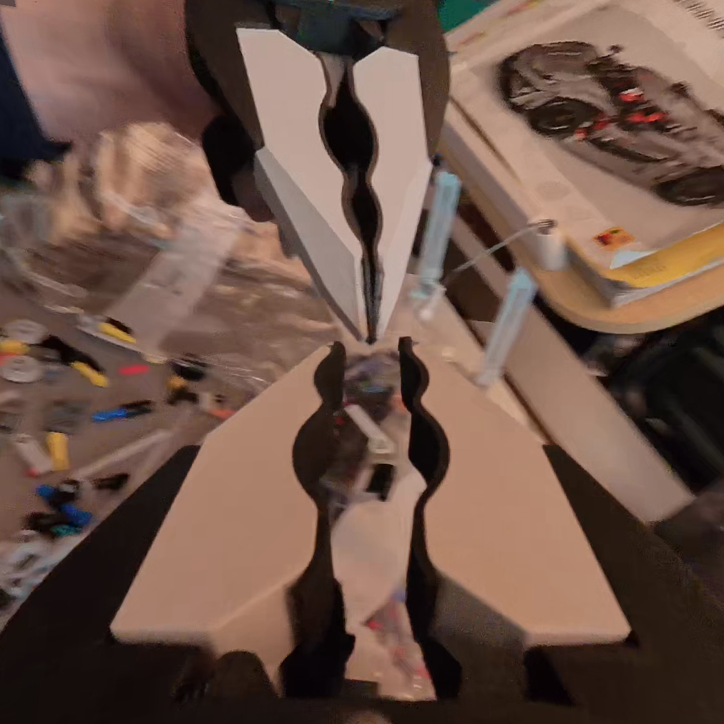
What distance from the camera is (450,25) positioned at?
2.840 m

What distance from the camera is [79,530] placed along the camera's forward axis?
234 millimetres

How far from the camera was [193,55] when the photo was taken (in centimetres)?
16.4

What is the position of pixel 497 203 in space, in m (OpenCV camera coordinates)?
(0.090, -0.103, 0.338)

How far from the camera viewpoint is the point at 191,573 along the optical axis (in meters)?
0.069

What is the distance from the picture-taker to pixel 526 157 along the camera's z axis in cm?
34.3

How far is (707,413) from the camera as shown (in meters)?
1.148

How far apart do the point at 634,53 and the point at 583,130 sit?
0.243ft

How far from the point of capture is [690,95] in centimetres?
32.6

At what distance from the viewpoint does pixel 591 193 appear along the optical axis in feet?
1.019

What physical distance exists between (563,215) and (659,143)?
7.7cm

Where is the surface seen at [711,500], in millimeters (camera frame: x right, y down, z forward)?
(282, 113, 392)

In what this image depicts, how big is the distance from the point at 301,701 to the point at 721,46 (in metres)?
0.446

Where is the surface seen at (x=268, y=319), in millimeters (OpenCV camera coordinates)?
(-74, -32, 402)

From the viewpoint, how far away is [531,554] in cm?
7.1

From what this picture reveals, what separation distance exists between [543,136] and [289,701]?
0.374m

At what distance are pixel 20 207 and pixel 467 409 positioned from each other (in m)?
0.365
